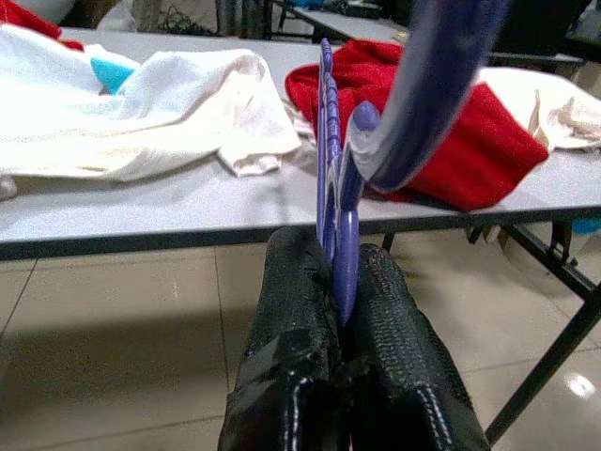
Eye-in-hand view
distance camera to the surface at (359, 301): 0.067 m
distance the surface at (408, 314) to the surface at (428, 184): 0.263 m
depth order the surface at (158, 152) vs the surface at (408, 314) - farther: the surface at (158, 152)
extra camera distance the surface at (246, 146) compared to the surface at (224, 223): 0.087 m
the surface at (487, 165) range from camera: 0.312 m
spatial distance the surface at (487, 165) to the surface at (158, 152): 0.269 m
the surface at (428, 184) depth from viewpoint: 0.308 m
